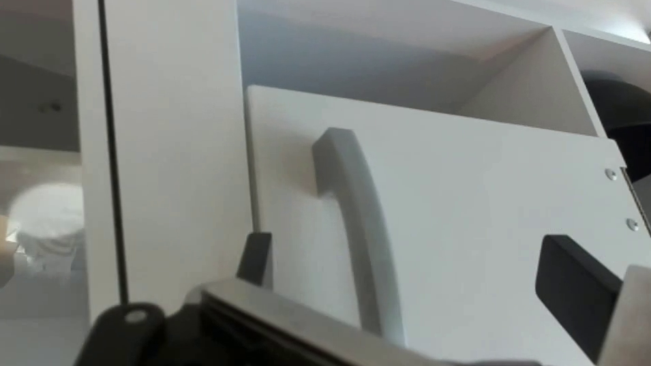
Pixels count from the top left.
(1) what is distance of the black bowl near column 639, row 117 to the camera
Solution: 389 millimeters.
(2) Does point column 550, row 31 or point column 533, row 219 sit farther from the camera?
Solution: Point column 550, row 31.
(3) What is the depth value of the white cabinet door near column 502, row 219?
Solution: 254 millimeters.
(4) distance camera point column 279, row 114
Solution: 223 millimeters.
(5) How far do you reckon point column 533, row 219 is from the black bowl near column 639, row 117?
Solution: 194 millimeters.
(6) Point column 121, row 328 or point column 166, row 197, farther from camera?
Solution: Point column 166, row 197.
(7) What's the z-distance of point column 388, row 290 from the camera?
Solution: 176 millimeters.
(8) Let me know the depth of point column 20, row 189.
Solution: 198 millimeters.
